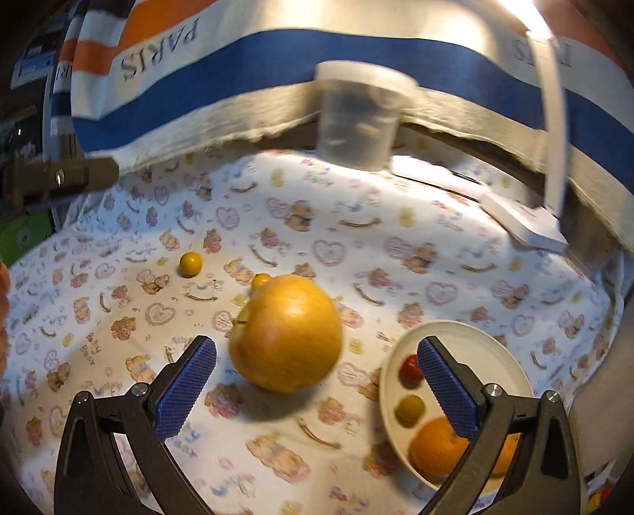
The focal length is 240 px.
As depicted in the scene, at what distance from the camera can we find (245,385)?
177 mm

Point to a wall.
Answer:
(622, 357)

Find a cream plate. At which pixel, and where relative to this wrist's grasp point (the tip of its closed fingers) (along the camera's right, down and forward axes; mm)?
(503,357), offset (217, 69, 80)

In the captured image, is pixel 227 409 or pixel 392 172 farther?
pixel 392 172

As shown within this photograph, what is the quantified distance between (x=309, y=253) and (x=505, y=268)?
0.218 meters

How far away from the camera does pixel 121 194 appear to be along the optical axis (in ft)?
1.034

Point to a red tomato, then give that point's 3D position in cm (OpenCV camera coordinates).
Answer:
(409, 367), at (8.2, 8.9, 19.2)

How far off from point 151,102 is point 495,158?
1.473 feet

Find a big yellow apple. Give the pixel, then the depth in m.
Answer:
(285, 332), 0.140 m

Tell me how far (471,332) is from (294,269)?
0.734 ft

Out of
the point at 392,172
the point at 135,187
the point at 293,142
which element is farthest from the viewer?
the point at 135,187

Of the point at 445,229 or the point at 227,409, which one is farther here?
the point at 445,229

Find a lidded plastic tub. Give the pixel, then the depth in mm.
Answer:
(361,119), 196 mm

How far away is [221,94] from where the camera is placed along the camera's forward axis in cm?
17.5

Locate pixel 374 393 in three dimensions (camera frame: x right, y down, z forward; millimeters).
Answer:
(50, 112, 190)

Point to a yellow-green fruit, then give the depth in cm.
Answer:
(409,408), 16.0 cm

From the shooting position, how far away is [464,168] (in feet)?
0.862

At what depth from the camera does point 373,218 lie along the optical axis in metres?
0.223

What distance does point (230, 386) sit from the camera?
0.567 ft

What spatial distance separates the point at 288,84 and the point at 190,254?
0.218 meters

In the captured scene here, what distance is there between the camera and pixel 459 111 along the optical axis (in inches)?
7.32

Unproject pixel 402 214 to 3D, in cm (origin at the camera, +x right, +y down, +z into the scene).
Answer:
(7.9, -4.9, 21.2)

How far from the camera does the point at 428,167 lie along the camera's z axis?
0.235 m
